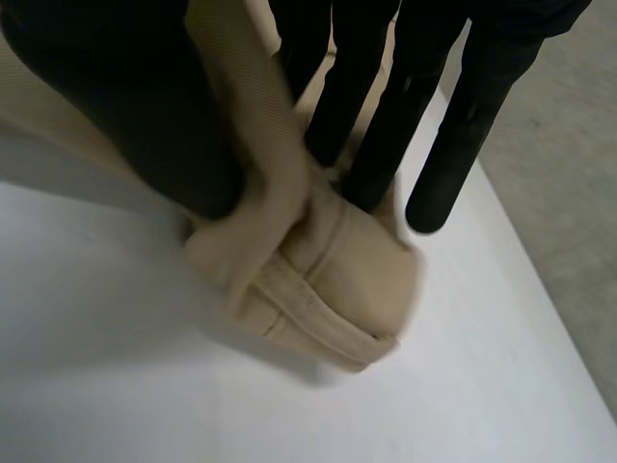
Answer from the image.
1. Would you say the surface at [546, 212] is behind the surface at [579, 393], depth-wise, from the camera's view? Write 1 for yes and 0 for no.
1
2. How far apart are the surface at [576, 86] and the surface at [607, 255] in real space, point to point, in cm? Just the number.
25.6
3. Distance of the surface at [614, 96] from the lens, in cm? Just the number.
52.4
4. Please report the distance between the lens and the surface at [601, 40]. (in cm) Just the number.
54.9
